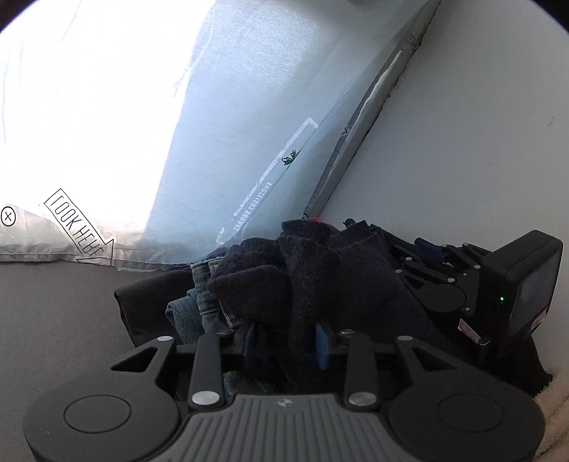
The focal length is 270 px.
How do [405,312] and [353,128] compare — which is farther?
[353,128]

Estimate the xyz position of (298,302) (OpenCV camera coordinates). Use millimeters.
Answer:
(7, 21, 133)

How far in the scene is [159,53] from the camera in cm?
18.7

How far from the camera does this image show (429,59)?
0.919 ft

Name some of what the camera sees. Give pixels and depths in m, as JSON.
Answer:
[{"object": "printed sheet", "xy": [248, 124], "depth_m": 0.288}, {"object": "dark knit garment", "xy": [305, 280], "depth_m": 0.135}, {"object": "white wall", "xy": [479, 141], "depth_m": 0.251}]

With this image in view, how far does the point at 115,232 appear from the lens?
313 millimetres

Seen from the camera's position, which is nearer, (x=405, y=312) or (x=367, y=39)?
(x=405, y=312)

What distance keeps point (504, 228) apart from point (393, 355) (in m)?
0.28

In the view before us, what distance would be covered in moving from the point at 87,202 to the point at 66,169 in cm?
5.7

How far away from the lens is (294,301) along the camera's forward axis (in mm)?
136

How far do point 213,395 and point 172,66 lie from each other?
29.5 centimetres

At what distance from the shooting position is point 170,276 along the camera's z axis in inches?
9.90

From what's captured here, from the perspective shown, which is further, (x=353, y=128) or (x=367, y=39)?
(x=353, y=128)

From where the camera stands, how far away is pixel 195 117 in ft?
0.85

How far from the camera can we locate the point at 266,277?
137 millimetres

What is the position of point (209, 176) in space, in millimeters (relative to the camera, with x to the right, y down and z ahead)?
(-95, -105, 317)

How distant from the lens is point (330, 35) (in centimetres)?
23.9

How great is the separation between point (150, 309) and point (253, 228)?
20.5 centimetres
